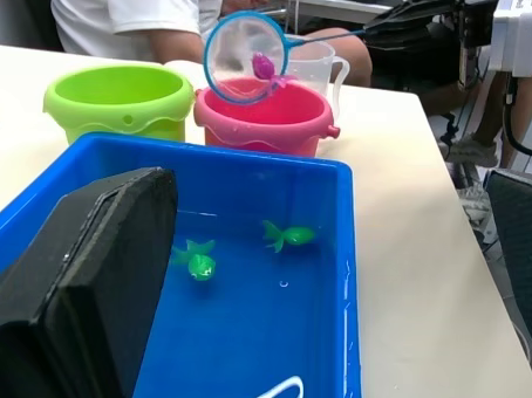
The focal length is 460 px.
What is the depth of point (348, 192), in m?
0.300
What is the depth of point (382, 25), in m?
0.392
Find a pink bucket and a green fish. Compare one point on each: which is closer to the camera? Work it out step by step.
Pink bucket: pixel (291, 107), depth ≈ 41.5 cm
Green fish: pixel (295, 235), depth ≈ 33.5 cm
Compare the depths: 33.5 < 41.5
Closer: green fish
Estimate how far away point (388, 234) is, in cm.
39.4
